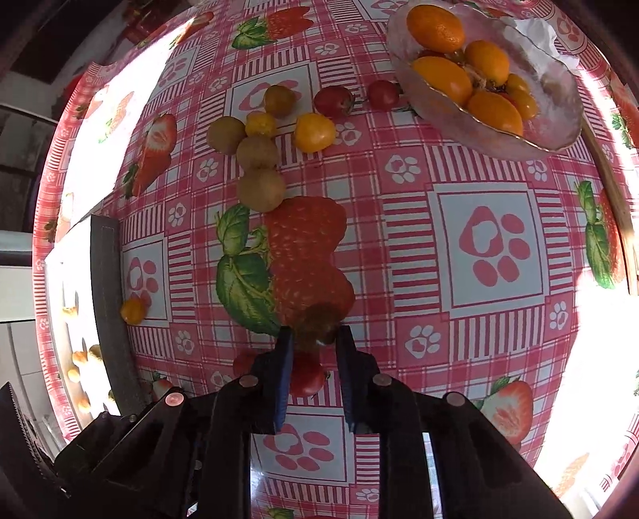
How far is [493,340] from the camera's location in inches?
4.15

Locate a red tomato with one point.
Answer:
[306,375]

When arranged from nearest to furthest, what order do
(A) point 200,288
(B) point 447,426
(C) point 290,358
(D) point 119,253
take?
1. (B) point 447,426
2. (C) point 290,358
3. (A) point 200,288
4. (D) point 119,253

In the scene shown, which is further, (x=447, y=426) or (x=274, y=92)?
(x=274, y=92)

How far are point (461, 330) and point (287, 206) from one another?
119mm

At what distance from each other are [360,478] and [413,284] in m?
0.135

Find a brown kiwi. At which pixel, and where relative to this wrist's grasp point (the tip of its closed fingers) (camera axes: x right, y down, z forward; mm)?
[320,323], offset (2, -12, -16)

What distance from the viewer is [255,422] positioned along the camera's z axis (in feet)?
0.209

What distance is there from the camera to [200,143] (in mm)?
156

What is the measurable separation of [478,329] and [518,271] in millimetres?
41

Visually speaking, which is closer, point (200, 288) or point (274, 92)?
point (274, 92)

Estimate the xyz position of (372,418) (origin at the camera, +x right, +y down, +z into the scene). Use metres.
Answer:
(0.019, 0.046, 0.066)

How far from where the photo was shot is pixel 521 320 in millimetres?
100

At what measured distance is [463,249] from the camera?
0.367ft

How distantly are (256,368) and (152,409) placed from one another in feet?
0.142

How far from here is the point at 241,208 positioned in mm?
144

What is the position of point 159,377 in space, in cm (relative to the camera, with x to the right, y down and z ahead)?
(-13.0, 8.9, 16.4)

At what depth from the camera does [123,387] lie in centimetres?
15.1

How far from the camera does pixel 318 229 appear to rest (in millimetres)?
132
